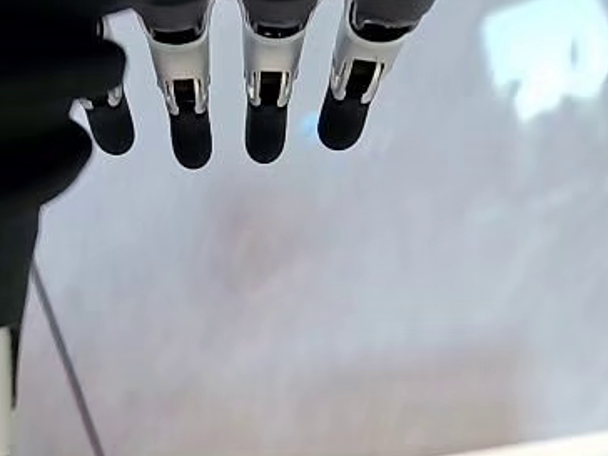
What's the depth of the surface at 520,294 in this frame?
A) 41.4 cm B) 10.9 cm C) 21.2 cm
A
distance camera the surface at 162,388
A) 45.6 cm B) 69.3 cm
A
please estimate depth for the surface at 448,134
A) 41.8 cm B) 63.2 cm C) 27.7 cm
A
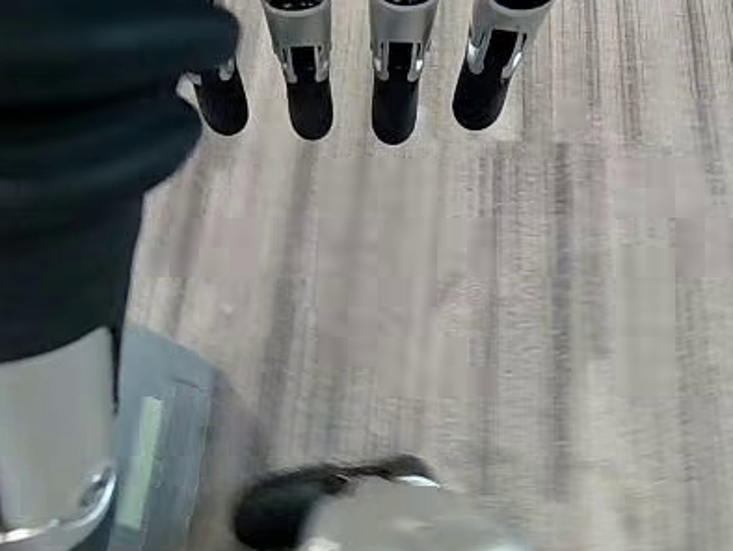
What's the depth of the surface at 717,34 in this frame?
A) 136.4 cm B) 71.1 cm C) 37.1 cm
B
distance camera the surface at 475,442
A) 26.9 cm B) 38.9 cm C) 56.2 cm D) 81.1 cm
C
please estimate depth for the surface at 350,242
A) 124.2 cm B) 246.5 cm C) 62.6 cm D) 31.6 cm
C
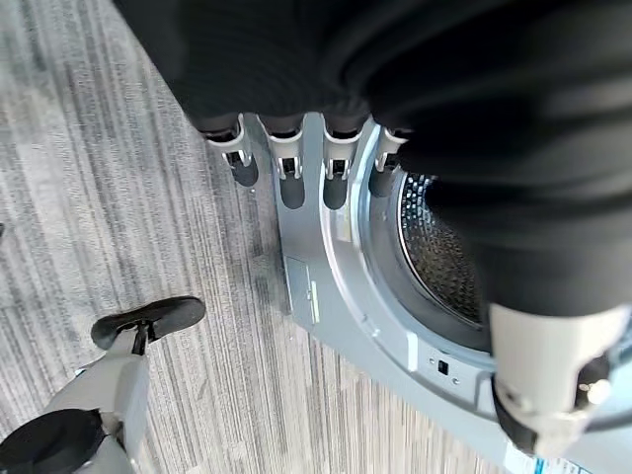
What's the depth of the surface at 72,432 in this frame?
A) 24.3 cm B) 11.5 cm C) 16.7 cm D) 35.2 cm
A
distance camera the surface at 184,29
A) 3.3 cm B) 1.6 cm C) 7.0 cm D) 14.4 cm
C
please estimate depth for the surface at 531,317
A) 9.7 cm B) 20.0 cm C) 6.7 cm D) 13.9 cm
C
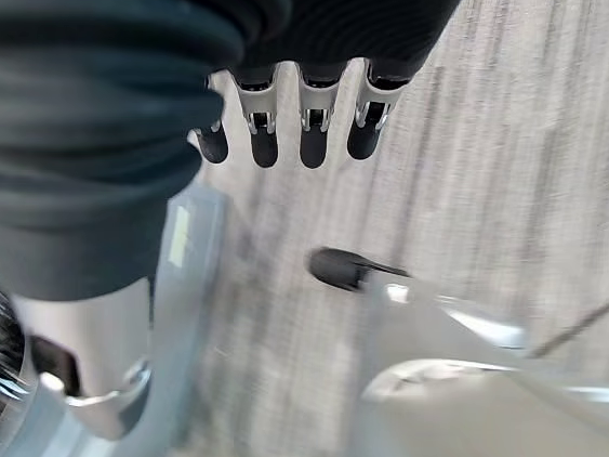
What's the depth of the surface at 396,377 in this frame?
A) 18.5 cm B) 37.8 cm C) 77.2 cm
A
distance camera the surface at 173,232
A) 26.1 cm B) 99.4 cm C) 50.9 cm D) 13.4 cm
C
please estimate depth for the surface at 607,297
A) 54.4 cm B) 80.7 cm
A
